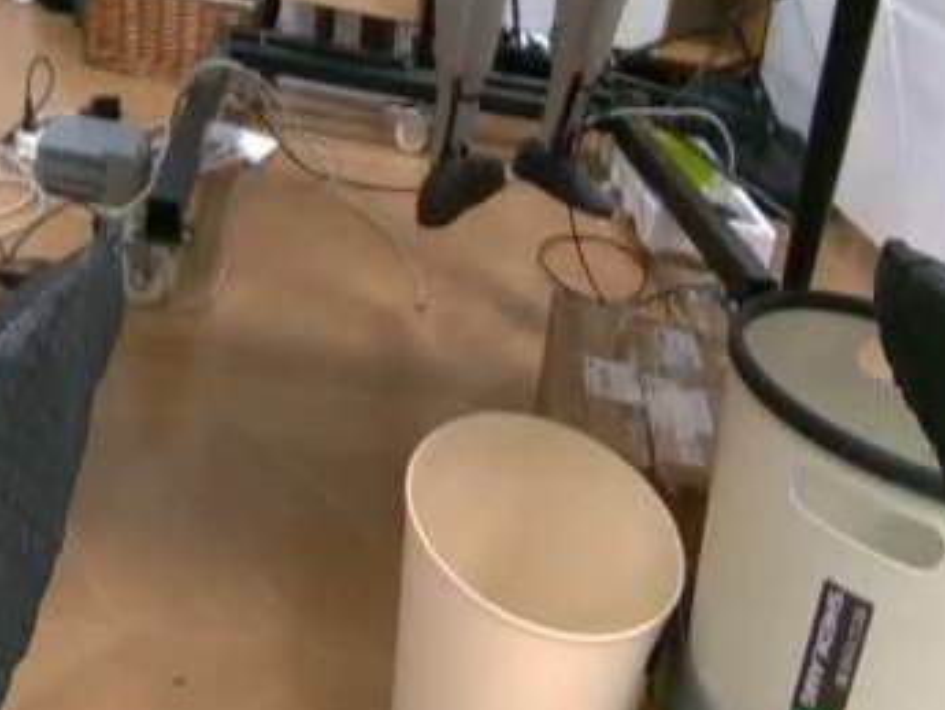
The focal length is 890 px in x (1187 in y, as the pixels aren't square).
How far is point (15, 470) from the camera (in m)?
0.091
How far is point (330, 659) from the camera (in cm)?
91.5
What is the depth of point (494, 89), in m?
2.079
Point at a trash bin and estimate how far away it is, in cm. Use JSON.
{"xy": [543, 568], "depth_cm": 82.1}
